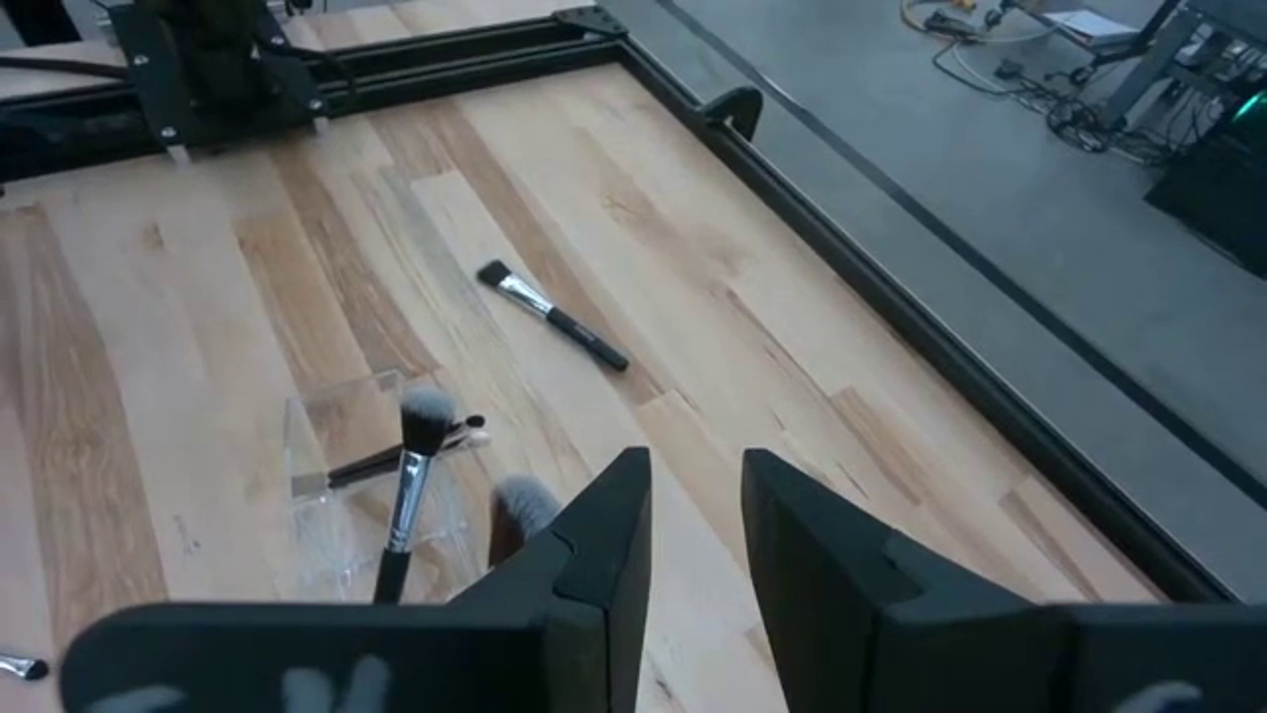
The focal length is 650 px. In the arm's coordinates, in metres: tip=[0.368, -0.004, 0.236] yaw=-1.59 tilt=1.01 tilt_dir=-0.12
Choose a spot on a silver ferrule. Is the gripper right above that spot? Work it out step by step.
Silver ferrule: at (416, 464)
Spot straight below the gripper: (576, 706)
Error right in the picture ≈ -0.077 m
Error up in the picture ≈ 0.072 m
Picture right, in the arm's axes = (cos(yaw), sin(yaw)) = (cos(-1.59), sin(-1.59)) = (-0.019, -1.000)
Picture up, in the arm's axes = (-sin(yaw), cos(yaw)) = (1.000, -0.019)
Move = error right * picture right + error up * picture up = -0.077 * (-0.019, -1.000) + 0.072 * (1.000, -0.019) = (0.073, 0.076) m
Goal = tip + move = (0.368, -0.004) + (0.073, 0.076) = (0.441, 0.072) m
Length of the move = sqrt(0.073^2 + 0.076^2) = 0.105 m
Lined up (within 0.02 m)? 0.105 >= 0.02, so no
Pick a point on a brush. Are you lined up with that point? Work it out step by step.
Brush: at (495, 274)
Spot straight below the gripper: (576, 706)
Error right in the picture ≈ -0.072 m
Error up in the picture ≈ 0.270 m
Picture right, in the arm's axes = (cos(yaw), sin(yaw)) = (cos(-1.59), sin(-1.59)) = (-0.019, -1.000)
Picture up, in the arm's axes = (-sin(yaw), cos(yaw)) = (1.000, -0.019)
Move = error right * picture right + error up * picture up = -0.072 * (-0.019, -1.000) + 0.270 * (1.000, -0.019) = (0.271, 0.067) m
Goal = tip + move = (0.368, -0.004) + (0.271, 0.067) = (0.639, 0.063) m
Length of the move = sqrt(0.271^2 + 0.067^2) = 0.279 m
Lined up (within 0.02 m)? 0.279 >= 0.02, so no
